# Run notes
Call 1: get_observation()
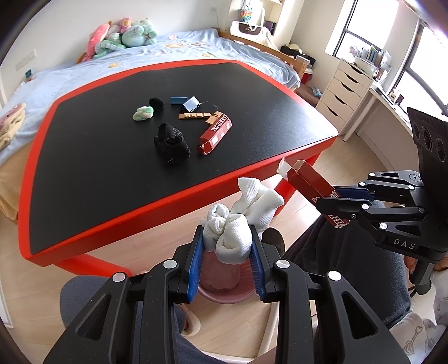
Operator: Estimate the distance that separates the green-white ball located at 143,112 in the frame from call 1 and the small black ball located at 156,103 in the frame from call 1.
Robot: 0.03 m
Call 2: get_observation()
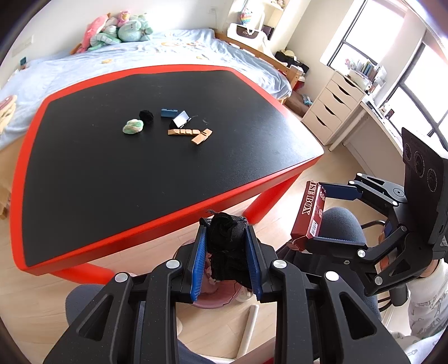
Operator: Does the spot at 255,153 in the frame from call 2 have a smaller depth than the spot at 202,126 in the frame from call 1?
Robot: no
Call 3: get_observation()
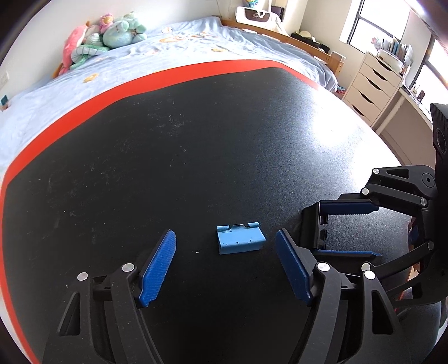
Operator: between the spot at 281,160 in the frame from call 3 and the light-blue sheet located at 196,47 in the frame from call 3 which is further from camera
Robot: the light-blue sheet located at 196,47 in the frame from call 3
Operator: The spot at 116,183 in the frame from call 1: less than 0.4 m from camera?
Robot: yes
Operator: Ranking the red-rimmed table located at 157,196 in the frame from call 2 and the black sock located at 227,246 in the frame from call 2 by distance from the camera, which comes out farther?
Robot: the red-rimmed table
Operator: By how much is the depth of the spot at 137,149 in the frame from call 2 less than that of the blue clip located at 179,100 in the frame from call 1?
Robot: 0.05 m
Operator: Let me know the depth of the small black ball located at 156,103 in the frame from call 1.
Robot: 0.27 m
